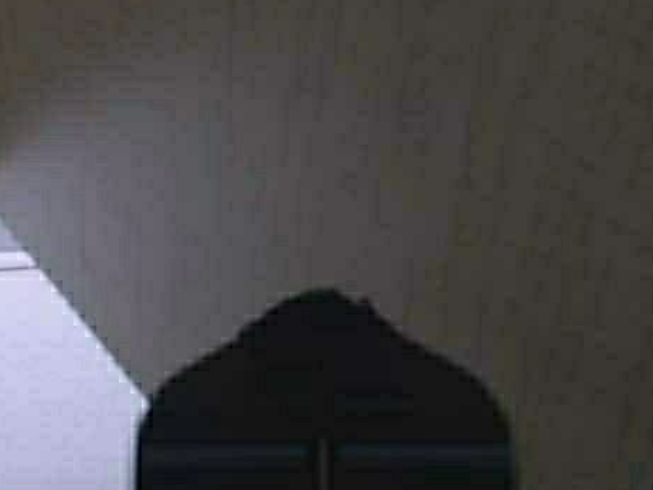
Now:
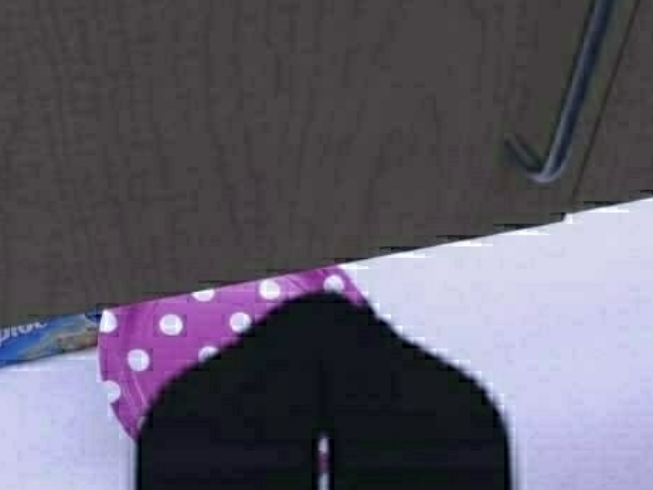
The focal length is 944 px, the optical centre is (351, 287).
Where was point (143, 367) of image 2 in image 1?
hidden
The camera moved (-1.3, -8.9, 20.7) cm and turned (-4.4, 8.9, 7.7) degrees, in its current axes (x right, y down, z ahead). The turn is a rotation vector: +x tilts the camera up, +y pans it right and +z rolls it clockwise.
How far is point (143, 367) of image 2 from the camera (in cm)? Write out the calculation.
In image 1: hidden, so can't triangulate
Estimated depth ≈ 62.1 cm
